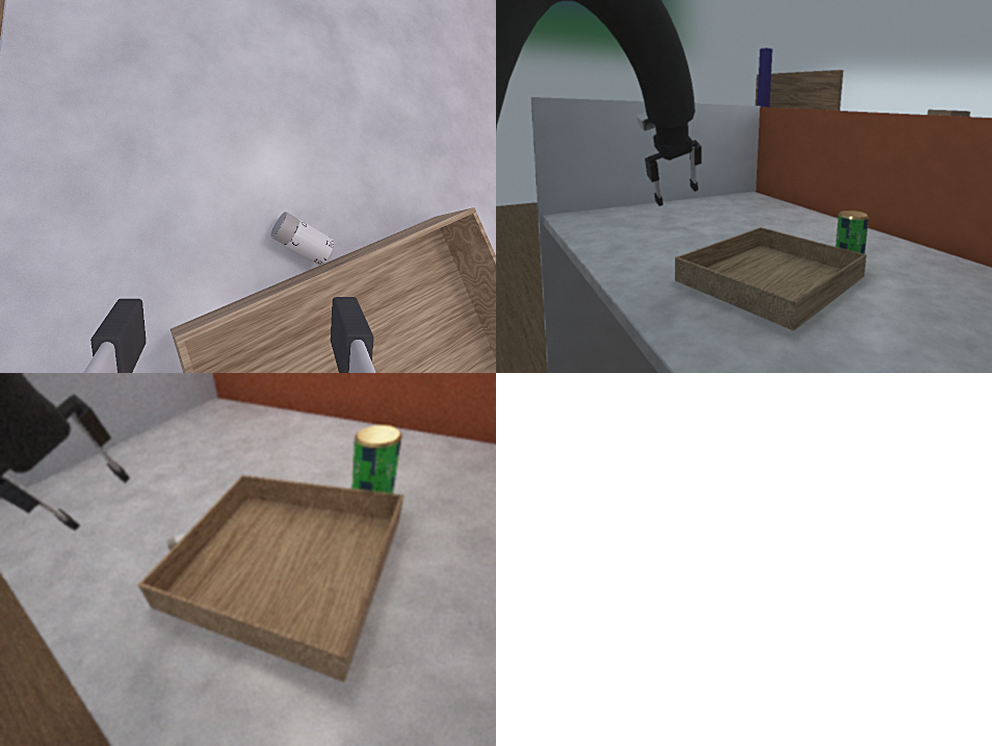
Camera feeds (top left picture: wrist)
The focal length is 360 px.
**Question:** How far into the scene is the battery at pixel (301, 239), counting from the camera? In inches, please.
**Answer:** It's roughly 12 inches from the lens.

**Question:** whats closer to the camera the spot at (55, 321) or the tray at pixel (422, 343)
**Answer:** Closer: the spot at (55, 321)

**Question:** Please compute the straight-line distance between the battery at pixel (301, 239) and the tray at pixel (422, 343). In inches, please.
**Answer:** About 6 inches apart.

**Question:** Is the spot at (254, 47) nearer to the point the photo was taken from than the spot at (249, 241)? Reply YES or NO.
**Answer:** NO.

